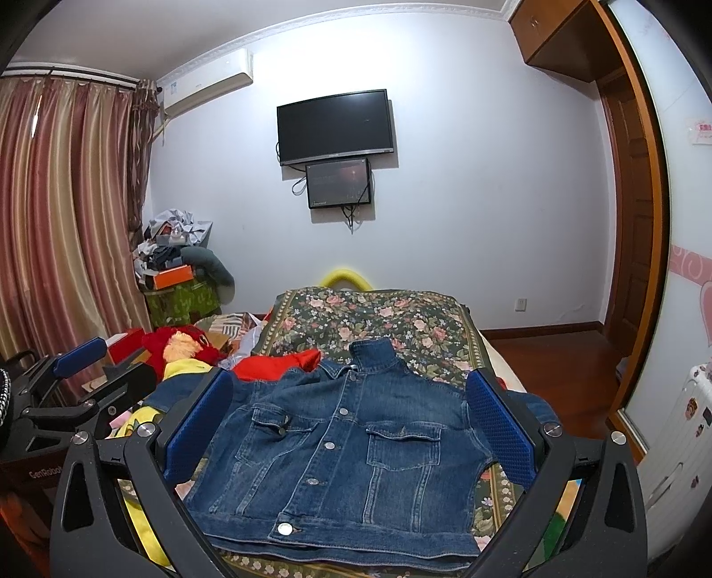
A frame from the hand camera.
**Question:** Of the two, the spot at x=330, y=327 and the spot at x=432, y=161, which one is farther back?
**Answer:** The spot at x=432, y=161

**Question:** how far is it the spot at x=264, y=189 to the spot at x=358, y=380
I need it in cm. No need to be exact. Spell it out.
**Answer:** One hundred fifty-nine centimetres

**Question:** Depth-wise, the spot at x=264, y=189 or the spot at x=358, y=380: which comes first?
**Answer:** The spot at x=358, y=380

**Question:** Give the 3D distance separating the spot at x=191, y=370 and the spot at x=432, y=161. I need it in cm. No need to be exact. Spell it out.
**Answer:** One hundred sixty-six centimetres

